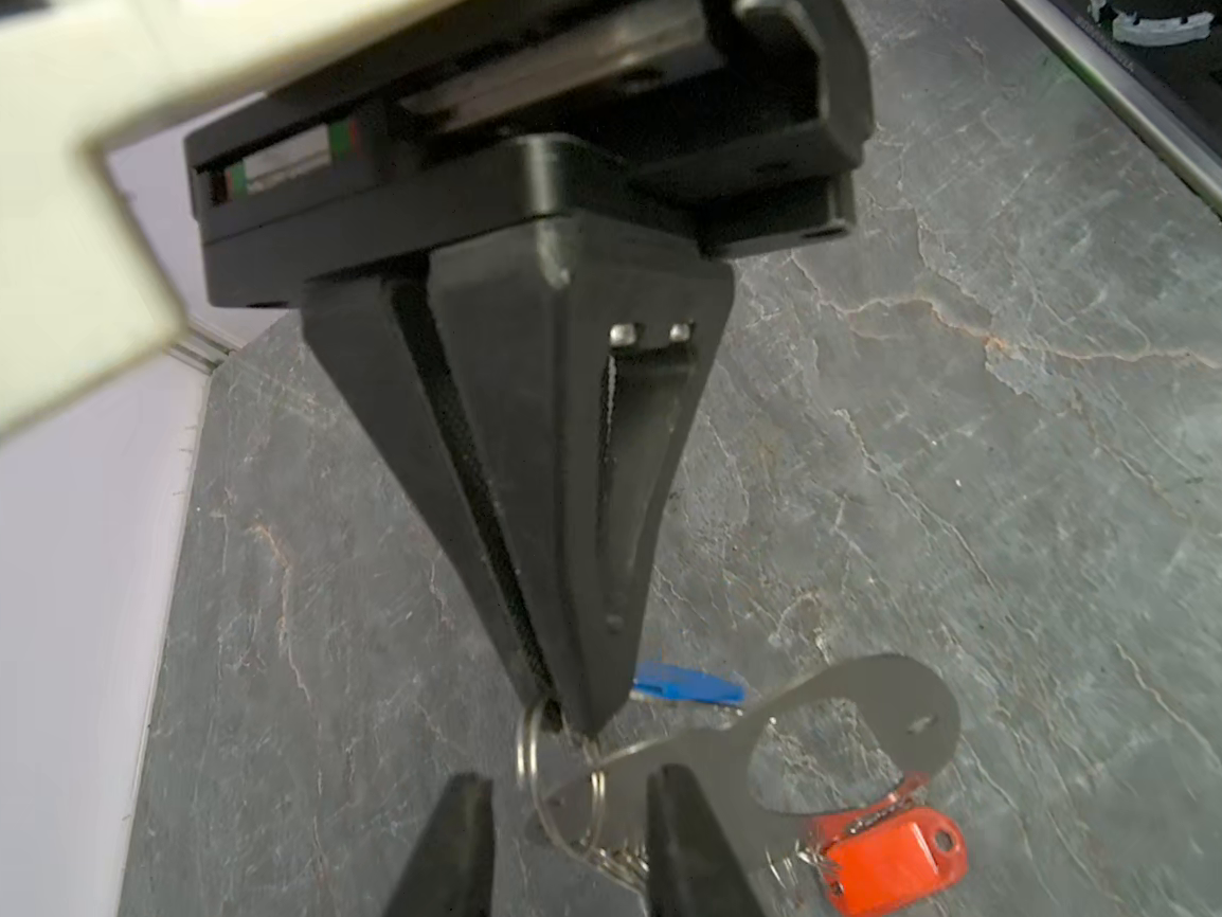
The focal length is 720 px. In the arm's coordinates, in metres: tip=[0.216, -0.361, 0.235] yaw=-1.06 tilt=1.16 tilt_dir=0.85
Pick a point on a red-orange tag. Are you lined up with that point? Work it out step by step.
Red-orange tag: at (885, 867)
Spot straight below the gripper: (940, 869)
Offset right in the picture ≈ -0.017 m
Offset up in the picture ≈ 0.000 m
Picture right, in the arm's axes = (cos(yaw), sin(yaw)) = (cos(-1.06), sin(-1.06)) = (0.489, -0.872)
Picture up, in the arm's axes = (-sin(yaw), cos(yaw)) = (0.872, 0.489)
Move = offset right × picture right + offset up × picture up = -0.017 × (0.489, -0.872) + 0.000 × (0.872, 0.489) = (-0.008, 0.015) m
Goal = tip + move = (0.216, -0.361) + (-0.008, 0.015) = (0.208, -0.346) m
Length of the move = √((-0.008)² + 0.015²) = 0.017 m
Lined up (within 0.02 m)? 0.017 < 0.02, so yes
